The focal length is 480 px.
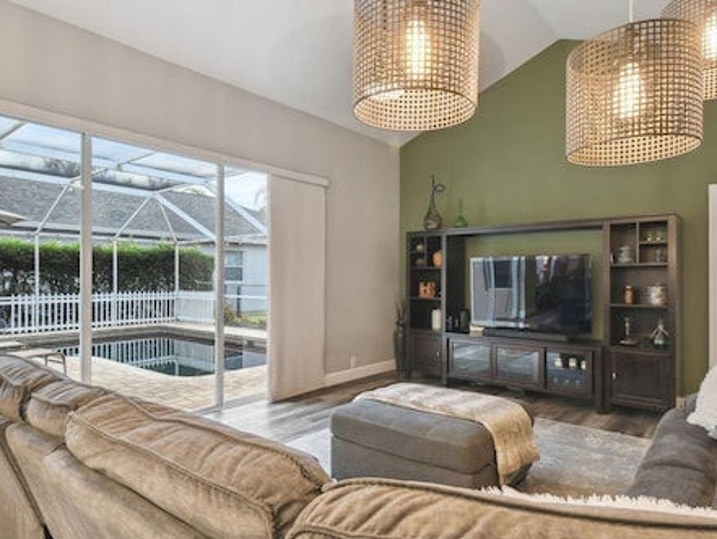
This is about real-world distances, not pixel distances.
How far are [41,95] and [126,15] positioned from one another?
0.81 m

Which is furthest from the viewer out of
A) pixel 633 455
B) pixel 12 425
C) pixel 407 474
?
pixel 633 455

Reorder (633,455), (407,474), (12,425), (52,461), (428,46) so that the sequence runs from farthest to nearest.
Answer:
(633,455) > (407,474) > (428,46) > (12,425) > (52,461)

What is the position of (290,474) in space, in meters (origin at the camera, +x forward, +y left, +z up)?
(0.80, 0.11, -0.34)

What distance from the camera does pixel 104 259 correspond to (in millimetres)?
3754

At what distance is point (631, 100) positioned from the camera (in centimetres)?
186

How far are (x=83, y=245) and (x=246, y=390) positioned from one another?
6.79ft

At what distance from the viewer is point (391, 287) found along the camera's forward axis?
6166 mm

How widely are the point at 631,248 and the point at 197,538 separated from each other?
4683 millimetres

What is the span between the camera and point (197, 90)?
13.8 ft

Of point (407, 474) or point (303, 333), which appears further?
point (303, 333)

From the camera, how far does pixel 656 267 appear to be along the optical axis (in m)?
4.41

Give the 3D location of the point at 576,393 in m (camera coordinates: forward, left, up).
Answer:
(4.46, -2.05, -1.17)

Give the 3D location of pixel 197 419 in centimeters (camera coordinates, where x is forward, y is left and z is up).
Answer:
(108, 36, -34)

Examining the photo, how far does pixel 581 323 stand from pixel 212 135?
12.7 feet

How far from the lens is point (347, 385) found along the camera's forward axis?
5.34 metres

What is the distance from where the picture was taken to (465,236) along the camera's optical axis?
5.71m

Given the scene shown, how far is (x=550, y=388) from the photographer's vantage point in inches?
181

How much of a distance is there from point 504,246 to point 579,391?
68.6 inches

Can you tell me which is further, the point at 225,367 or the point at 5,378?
the point at 225,367

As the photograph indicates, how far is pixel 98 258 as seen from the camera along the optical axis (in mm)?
3700

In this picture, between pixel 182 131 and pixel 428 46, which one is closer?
pixel 428 46

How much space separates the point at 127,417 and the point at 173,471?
344 mm
